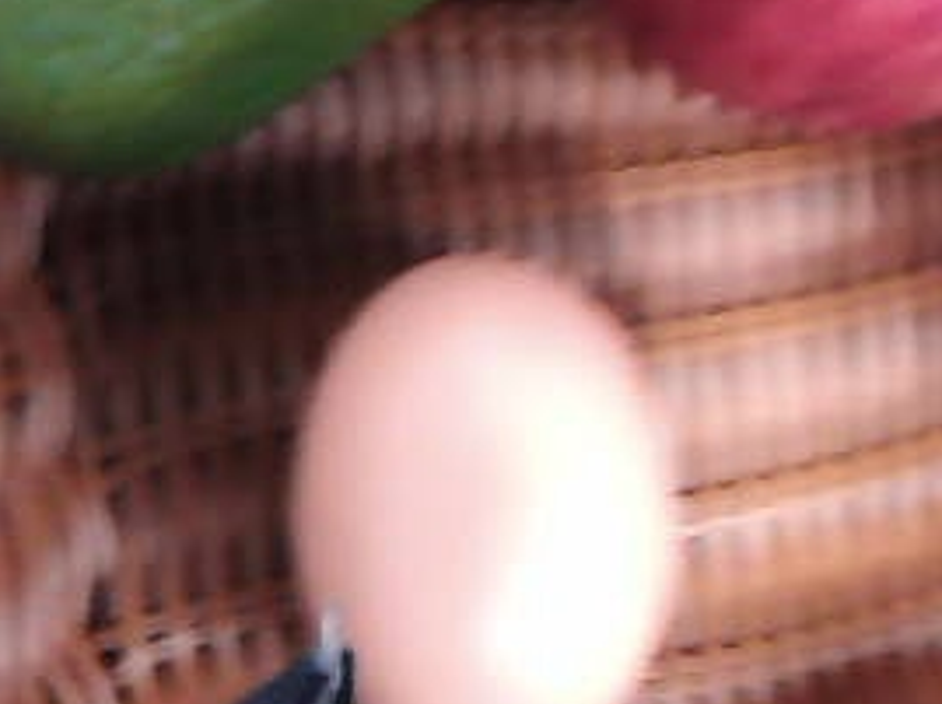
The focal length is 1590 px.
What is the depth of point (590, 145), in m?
0.213
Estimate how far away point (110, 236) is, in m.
0.203
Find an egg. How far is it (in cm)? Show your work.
Pixel: (481, 467)
Edge pixels: (292, 518), (674, 518)
Apparent size = 674 - 292 = 382 px
True size ≈ 4.3 cm
Distance = focal length * true size / apparent size = 1590 * 4.3 / 382 = 17.9 cm
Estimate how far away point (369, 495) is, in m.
0.173
